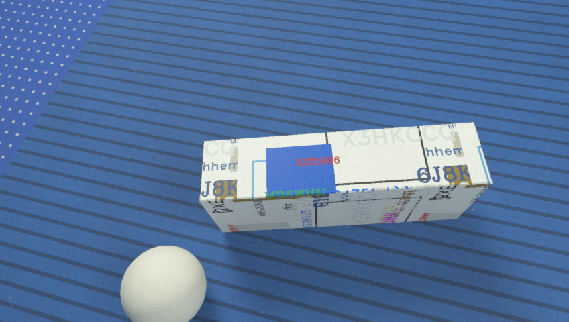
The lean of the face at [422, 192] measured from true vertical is 0 degrees.
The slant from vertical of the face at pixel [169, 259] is 53 degrees.
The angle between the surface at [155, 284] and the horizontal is 10 degrees.
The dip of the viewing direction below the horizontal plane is 63 degrees.
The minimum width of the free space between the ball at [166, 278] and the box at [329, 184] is 2.8 centimetres.
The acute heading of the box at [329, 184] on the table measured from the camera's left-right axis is 2 degrees.
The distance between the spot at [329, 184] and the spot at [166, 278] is 11.9 centimetres.
